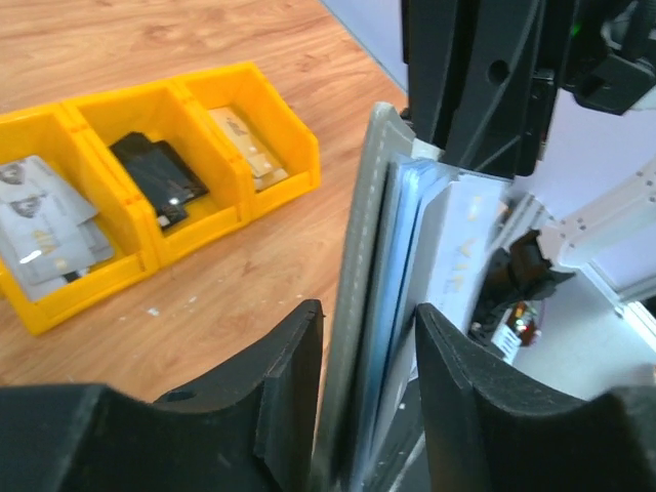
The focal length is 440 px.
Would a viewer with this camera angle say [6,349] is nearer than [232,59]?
Yes

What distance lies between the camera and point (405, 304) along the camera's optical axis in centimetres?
13.8

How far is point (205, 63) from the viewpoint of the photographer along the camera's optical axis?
2.181 ft

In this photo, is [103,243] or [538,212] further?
[538,212]

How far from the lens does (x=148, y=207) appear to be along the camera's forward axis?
43.2 cm

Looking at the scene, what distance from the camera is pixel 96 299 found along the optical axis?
0.42 m

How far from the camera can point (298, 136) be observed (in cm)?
58.3

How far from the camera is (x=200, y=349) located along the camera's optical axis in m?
0.47

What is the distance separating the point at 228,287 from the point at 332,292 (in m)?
0.13

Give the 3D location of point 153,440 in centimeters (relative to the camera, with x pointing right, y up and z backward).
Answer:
(-1.6, -1.8, -4.3)

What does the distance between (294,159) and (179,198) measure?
0.532 feet

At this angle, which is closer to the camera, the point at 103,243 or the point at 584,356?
the point at 103,243

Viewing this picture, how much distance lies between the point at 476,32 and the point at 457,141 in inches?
1.61

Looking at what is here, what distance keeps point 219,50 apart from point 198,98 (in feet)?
0.55

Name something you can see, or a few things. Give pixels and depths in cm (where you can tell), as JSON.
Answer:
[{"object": "black block", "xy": [160, 179], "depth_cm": 52.1}, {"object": "light grey marked card", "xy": [459, 256]}, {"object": "holder", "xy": [373, 277], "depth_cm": 12.4}]

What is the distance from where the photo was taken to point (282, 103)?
22.96 inches

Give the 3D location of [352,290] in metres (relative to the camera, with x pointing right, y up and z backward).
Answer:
(0.007, -0.012, -0.124)

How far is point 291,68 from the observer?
0.74 metres
